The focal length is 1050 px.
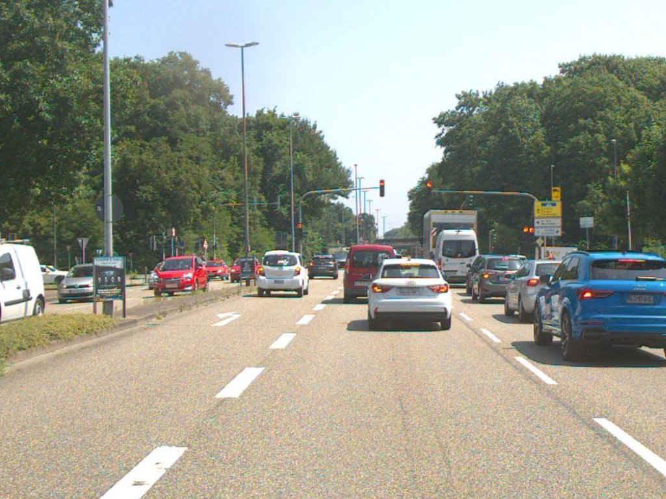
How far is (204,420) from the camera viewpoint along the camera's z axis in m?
9.80

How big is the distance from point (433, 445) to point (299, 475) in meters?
1.54

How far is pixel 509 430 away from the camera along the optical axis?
9289mm

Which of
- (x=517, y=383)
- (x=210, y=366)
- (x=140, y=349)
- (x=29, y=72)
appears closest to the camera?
(x=517, y=383)

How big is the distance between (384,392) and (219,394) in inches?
72.5

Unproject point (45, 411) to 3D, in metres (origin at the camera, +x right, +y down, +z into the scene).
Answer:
(-2.82, 1.52, 10.46)

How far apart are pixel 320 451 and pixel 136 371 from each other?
19.8ft

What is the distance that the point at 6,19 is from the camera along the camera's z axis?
42390 millimetres

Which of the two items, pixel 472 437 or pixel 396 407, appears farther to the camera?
pixel 396 407

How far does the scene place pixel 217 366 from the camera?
577 inches

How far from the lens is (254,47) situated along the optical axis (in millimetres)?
46711

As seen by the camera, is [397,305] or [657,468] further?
[397,305]

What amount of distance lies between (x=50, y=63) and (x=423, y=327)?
1049 inches

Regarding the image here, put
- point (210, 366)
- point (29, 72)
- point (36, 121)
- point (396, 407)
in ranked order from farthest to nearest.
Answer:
1. point (36, 121)
2. point (29, 72)
3. point (210, 366)
4. point (396, 407)

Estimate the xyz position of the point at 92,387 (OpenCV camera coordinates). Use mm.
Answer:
(-2774, 1523, 12283)

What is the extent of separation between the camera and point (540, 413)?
34.1ft

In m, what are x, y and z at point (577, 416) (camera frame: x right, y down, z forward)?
(2.36, 1.54, 10.02)

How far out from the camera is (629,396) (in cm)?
1145

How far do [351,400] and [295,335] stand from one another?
924 cm

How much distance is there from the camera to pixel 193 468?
7.69 m

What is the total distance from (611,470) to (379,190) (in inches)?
2697

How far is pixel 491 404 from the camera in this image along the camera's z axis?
427 inches
